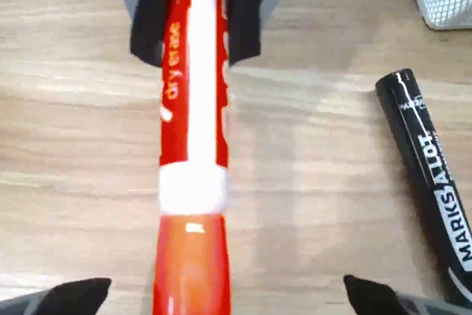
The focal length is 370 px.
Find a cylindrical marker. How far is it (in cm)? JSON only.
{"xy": [192, 286], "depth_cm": 7.9}
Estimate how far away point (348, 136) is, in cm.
18.1
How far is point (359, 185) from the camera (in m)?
0.177
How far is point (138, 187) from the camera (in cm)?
16.6
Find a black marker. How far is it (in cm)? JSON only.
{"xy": [399, 93], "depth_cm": 17.1}
